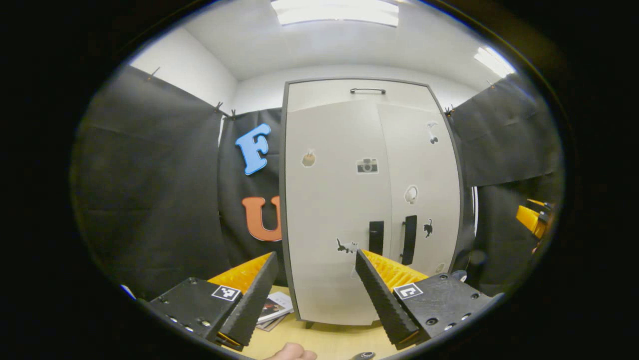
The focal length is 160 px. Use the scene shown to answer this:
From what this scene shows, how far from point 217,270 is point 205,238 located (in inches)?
9.62

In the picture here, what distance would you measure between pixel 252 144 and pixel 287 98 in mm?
668

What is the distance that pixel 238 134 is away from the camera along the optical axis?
1020 millimetres

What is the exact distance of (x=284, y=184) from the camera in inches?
15.59

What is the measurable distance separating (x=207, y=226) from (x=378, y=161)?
3.104 feet

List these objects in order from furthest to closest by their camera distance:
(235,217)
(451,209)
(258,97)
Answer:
(258,97) > (235,217) > (451,209)

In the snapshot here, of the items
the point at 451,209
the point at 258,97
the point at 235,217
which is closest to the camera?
the point at 451,209

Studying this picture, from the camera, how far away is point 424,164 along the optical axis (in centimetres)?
36.4

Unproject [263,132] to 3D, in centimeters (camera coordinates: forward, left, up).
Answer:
(100.6, 37.9, 39.7)

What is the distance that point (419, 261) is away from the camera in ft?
1.088

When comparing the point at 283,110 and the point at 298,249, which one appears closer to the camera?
the point at 298,249

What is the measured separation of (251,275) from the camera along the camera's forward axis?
0.284 feet

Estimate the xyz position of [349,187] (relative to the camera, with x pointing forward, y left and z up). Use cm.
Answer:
(37.7, -7.4, -1.3)

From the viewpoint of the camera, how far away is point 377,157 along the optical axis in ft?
1.242

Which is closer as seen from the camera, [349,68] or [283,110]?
[283,110]

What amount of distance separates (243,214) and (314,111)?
33.41 inches

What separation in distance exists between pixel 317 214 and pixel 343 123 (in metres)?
0.278

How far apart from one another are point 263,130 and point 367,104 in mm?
819

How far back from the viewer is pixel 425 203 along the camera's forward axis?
1.158ft

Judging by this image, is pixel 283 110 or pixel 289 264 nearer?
pixel 289 264

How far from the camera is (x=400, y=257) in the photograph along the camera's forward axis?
1.122ft

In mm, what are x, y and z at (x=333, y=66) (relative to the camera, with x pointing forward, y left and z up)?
(1457, -185, 1628)

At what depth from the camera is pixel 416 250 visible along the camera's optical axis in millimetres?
338
